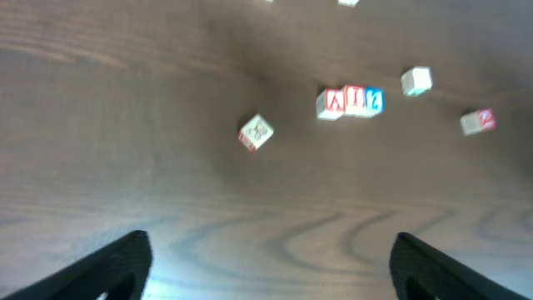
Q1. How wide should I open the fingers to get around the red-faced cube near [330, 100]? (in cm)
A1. 3.8 centimeters

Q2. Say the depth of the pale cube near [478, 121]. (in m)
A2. 0.423 meters

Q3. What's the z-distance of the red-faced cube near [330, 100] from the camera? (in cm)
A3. 35.8 centimeters

